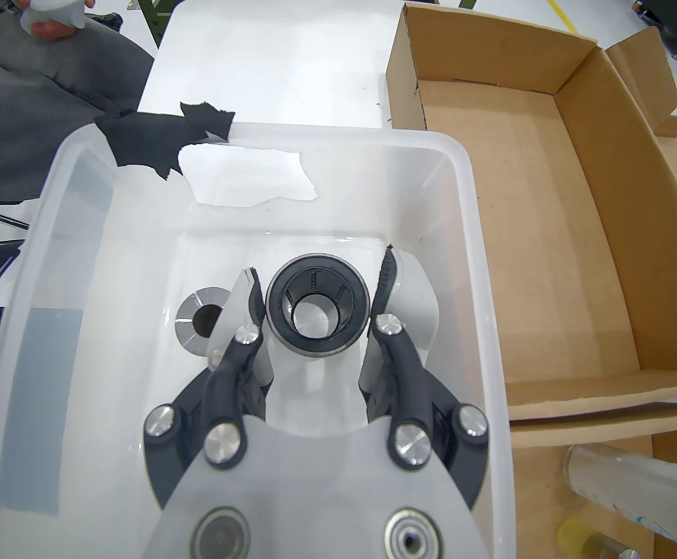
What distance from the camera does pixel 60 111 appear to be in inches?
13.74

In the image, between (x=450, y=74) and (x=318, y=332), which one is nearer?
(x=318, y=332)

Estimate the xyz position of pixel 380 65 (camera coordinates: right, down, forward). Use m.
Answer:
(0.058, -0.233, 0.277)

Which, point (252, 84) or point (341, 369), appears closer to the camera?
point (341, 369)

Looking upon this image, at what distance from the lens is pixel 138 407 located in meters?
0.166

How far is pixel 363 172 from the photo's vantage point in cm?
14.1

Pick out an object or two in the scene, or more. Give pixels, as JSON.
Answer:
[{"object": "upright bearing", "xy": [278, 312]}]

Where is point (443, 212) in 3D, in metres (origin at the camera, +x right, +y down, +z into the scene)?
(0.058, -0.030, 0.128)

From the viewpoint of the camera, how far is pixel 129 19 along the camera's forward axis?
117.8 cm

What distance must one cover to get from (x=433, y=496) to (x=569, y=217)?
289 mm

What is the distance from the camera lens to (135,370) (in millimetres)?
170

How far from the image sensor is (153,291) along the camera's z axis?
7.35 inches

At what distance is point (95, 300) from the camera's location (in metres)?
0.134

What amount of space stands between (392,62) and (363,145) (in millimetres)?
191

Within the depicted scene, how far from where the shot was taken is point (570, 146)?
0.251m

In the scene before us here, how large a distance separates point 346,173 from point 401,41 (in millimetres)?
169

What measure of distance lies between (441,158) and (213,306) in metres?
0.145

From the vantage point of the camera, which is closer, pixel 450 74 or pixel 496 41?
pixel 496 41
